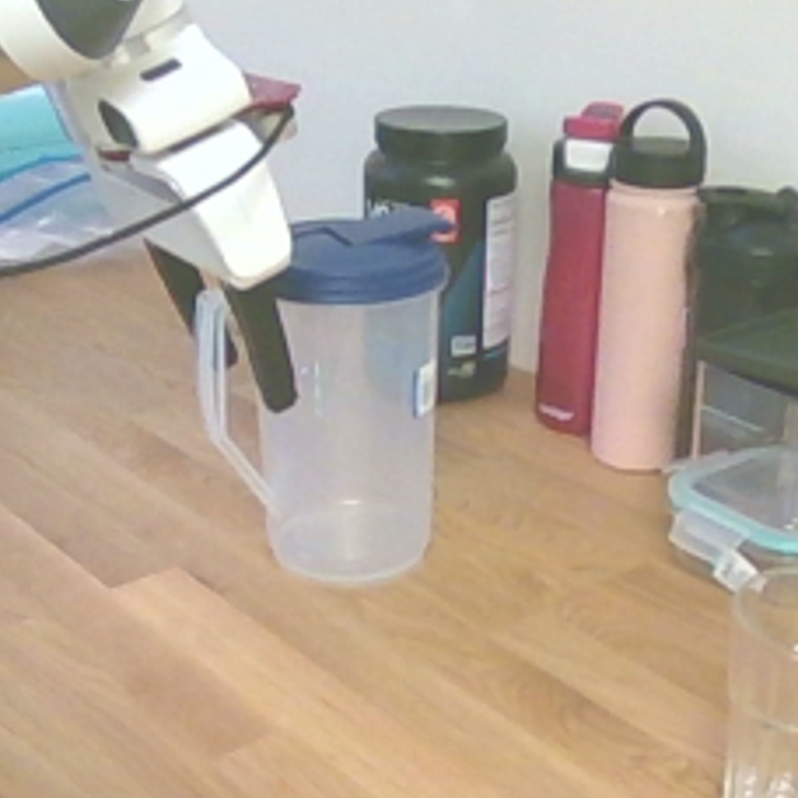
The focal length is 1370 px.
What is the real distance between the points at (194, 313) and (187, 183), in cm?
17.6
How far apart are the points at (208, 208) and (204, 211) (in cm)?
0.2
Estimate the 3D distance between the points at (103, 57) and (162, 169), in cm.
6.9
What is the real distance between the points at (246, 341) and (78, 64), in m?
0.19
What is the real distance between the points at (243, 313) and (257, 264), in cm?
5.6
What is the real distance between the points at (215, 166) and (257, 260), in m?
0.05
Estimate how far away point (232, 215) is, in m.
0.69
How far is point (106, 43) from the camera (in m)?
0.61
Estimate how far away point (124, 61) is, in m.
0.69
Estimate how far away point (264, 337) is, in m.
0.77
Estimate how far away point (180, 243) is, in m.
0.75
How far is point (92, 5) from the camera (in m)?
0.59
